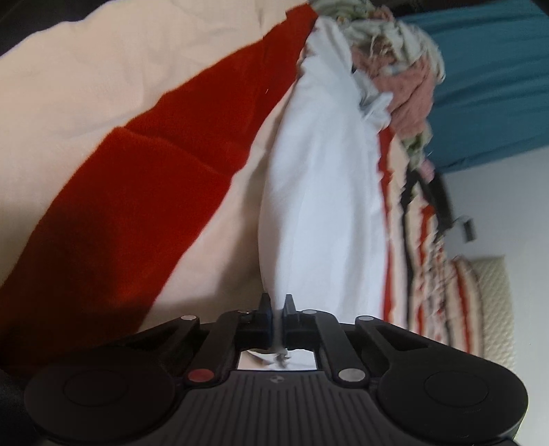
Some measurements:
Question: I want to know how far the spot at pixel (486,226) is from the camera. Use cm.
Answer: 145 cm from the camera.

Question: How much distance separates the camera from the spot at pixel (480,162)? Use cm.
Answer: Maybe 169 cm.

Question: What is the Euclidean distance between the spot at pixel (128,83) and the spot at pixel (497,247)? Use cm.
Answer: Just about 207 cm.

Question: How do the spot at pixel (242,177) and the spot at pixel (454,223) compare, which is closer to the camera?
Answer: Going with the spot at pixel (242,177).

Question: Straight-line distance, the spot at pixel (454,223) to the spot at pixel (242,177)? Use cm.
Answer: Straight line: 203 cm.

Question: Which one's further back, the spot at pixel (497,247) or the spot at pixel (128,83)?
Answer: The spot at pixel (497,247) is farther.

